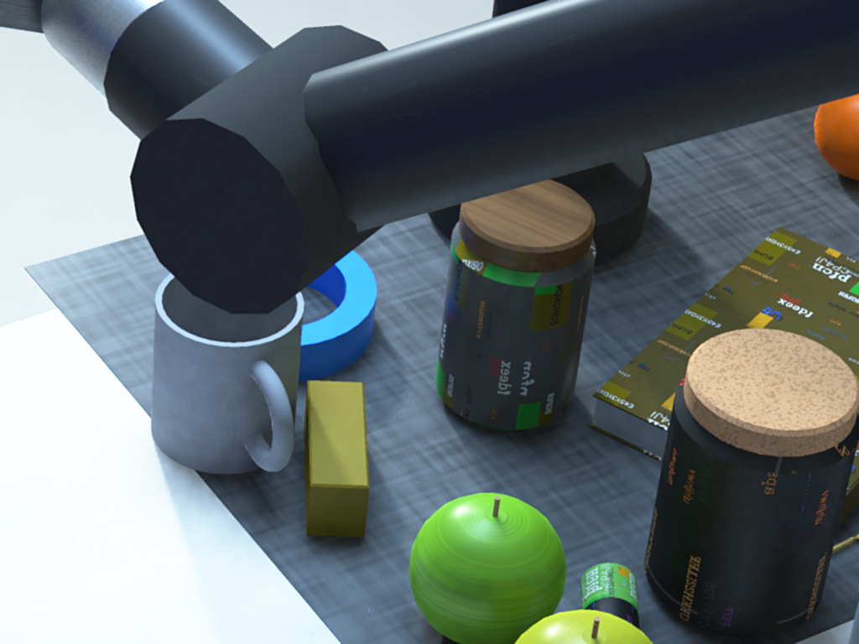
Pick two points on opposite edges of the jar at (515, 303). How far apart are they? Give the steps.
Real size: about 7.0 cm
Edges: (445, 295), (586, 312)
Apparent size = sqrt((586 - 445)^2 + (312 - 295)^2) = 142 px
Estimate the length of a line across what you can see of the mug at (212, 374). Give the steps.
Real size: about 6.9 cm
Edges: (153, 370), (297, 381)
Apparent size = sqrt((297 - 153)^2 + (381 - 370)^2) = 144 px
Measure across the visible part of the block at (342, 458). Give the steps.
Real size: about 2.9 cm
Edges: (305, 459), (367, 458)
Apparent size = sqrt((367 - 305)^2 + (459 - 458)^2) = 62 px
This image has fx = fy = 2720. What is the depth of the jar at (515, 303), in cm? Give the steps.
Distance from the camera = focal length * real size / apparent size = 2720 * 7.0 / 142 = 134.1 cm
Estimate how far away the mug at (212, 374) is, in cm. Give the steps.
Distance from the camera = focal length * real size / apparent size = 2720 * 6.9 / 144 = 130.3 cm
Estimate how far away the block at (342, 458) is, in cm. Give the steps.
Distance from the camera = focal length * real size / apparent size = 2720 * 2.9 / 62 = 127.2 cm
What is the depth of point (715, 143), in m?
1.597
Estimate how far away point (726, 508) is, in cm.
120.6
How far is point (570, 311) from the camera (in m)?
1.322
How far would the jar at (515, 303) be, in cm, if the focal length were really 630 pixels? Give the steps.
Distance from the camera = focal length * real size / apparent size = 630 * 7.0 / 142 = 31.1 cm
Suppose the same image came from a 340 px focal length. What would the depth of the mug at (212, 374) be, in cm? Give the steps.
Distance from the camera = focal length * real size / apparent size = 340 * 6.9 / 144 = 16.3 cm
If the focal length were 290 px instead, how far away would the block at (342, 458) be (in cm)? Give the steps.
Distance from the camera = focal length * real size / apparent size = 290 * 2.9 / 62 = 13.6 cm
